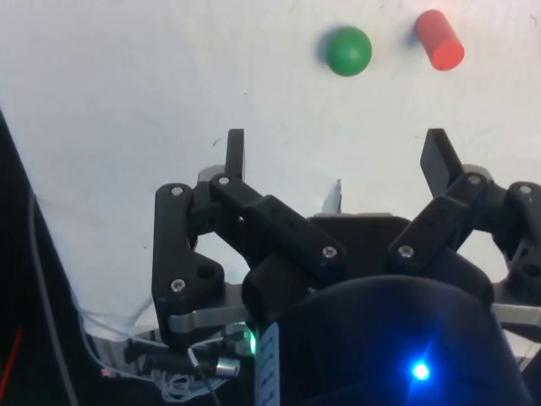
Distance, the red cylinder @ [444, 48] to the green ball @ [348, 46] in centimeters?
It comes to 8.2 cm.
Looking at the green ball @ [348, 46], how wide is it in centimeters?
Maybe 4.1 cm.
